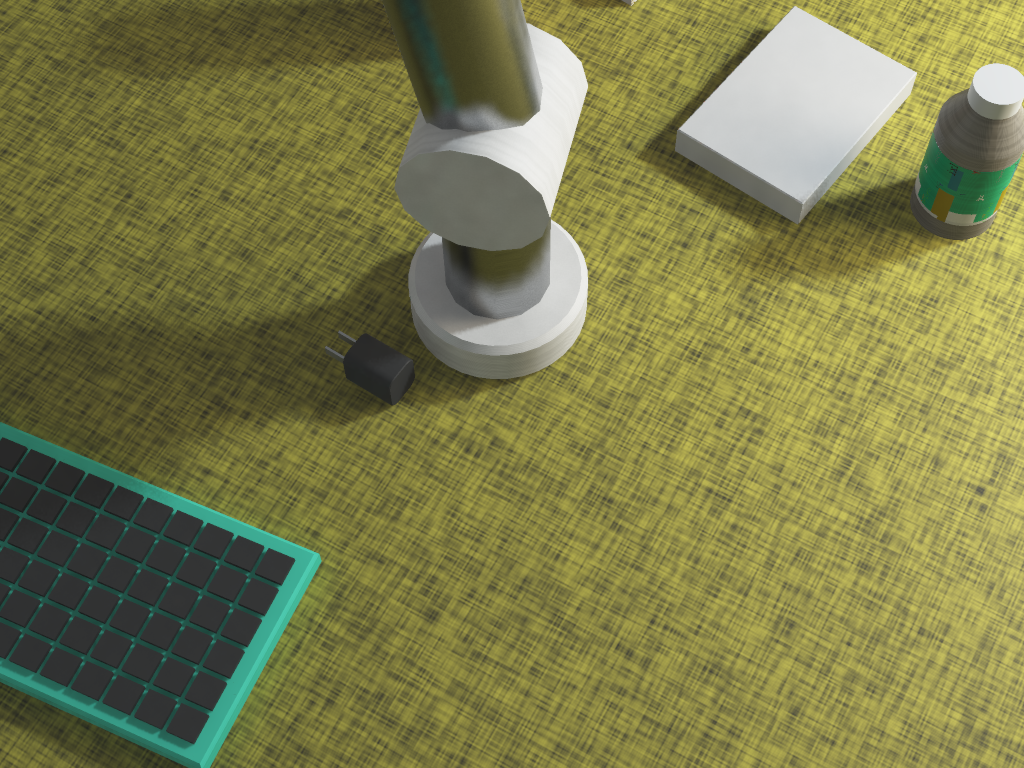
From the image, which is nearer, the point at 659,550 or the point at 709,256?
the point at 659,550

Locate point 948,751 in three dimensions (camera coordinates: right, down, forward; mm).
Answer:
(225, 190, 808)

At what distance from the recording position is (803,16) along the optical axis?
1.03 meters

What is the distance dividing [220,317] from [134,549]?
0.535ft

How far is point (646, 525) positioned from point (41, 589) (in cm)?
33.1

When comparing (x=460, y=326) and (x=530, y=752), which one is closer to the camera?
(x=530, y=752)

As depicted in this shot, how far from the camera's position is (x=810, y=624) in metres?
0.84

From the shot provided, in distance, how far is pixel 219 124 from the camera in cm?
102.0

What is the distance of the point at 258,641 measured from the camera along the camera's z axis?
32.59 inches

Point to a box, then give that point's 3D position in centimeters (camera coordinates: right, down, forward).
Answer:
(795, 113), at (17.9, -17.1, 99.0)

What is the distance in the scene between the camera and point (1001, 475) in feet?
2.91

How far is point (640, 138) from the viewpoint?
1010mm

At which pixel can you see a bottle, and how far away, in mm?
(971,155), 899 mm

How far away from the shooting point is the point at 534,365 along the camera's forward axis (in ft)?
2.99

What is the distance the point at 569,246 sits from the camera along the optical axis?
0.93 meters

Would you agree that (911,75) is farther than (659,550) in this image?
Yes

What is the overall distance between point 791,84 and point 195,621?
1.642ft

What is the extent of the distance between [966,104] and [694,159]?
6.96 inches

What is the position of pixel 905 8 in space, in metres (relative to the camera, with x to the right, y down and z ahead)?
(0.267, -0.255, 1.063)
